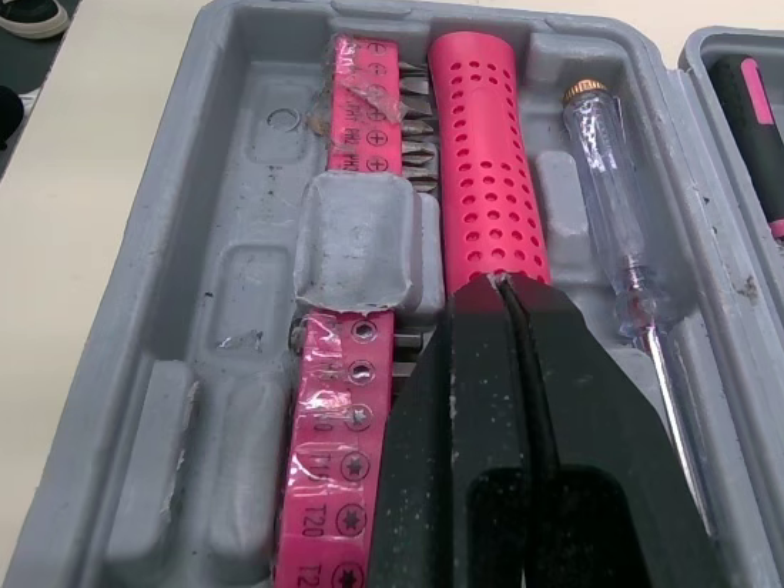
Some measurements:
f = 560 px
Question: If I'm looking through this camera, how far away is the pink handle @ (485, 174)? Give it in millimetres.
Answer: Depth: 117 millimetres.

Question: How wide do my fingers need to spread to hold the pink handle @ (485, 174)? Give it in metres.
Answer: Just about 0.019 metres.

